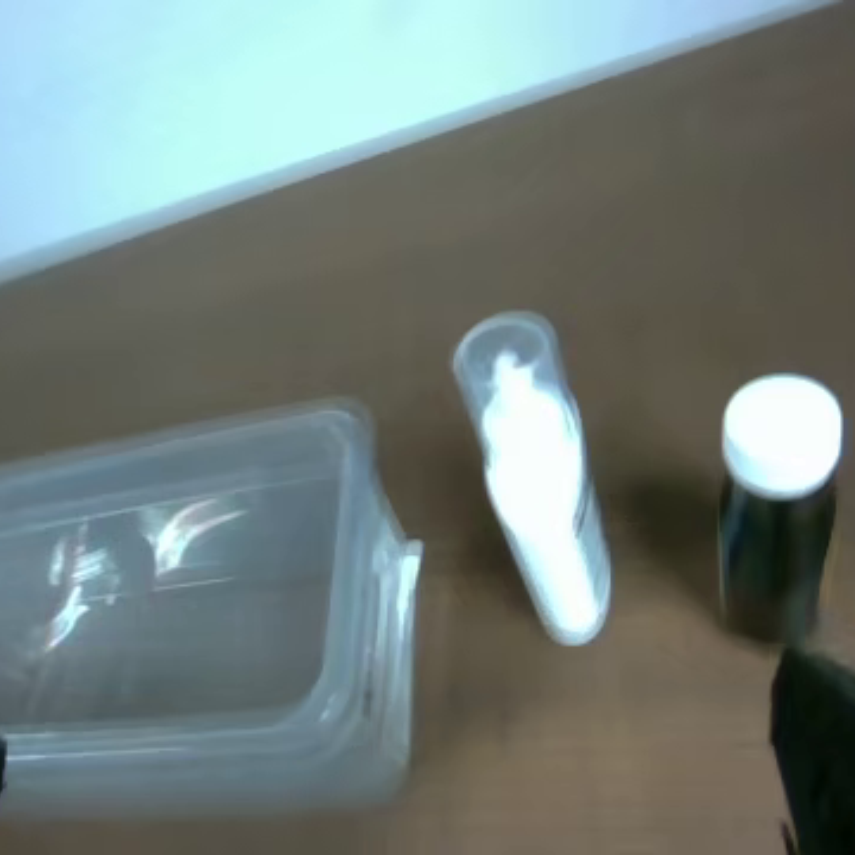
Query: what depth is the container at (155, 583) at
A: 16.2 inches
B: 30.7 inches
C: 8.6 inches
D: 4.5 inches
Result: A
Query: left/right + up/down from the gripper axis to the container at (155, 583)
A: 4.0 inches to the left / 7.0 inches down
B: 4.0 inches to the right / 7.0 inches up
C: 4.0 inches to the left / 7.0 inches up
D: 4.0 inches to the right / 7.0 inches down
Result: A
